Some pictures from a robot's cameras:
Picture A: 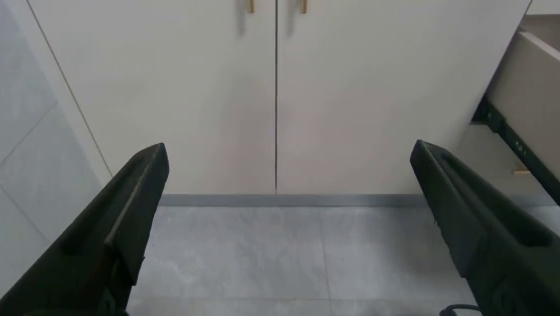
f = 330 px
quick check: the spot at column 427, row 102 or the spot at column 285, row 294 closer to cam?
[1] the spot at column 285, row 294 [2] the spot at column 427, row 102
2
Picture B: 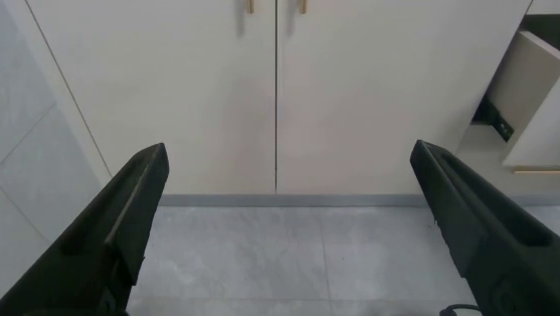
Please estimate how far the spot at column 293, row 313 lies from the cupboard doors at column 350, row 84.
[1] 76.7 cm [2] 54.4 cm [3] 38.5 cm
2
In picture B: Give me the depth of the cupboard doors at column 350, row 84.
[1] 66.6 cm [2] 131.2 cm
1
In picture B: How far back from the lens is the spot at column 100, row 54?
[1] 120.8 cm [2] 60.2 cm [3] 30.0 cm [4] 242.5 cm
2
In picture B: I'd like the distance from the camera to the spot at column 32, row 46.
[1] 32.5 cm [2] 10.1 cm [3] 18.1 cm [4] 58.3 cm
4
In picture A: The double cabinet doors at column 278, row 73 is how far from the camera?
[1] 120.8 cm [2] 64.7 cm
2
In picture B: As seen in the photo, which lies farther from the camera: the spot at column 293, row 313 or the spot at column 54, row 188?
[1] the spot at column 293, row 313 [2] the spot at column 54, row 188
1
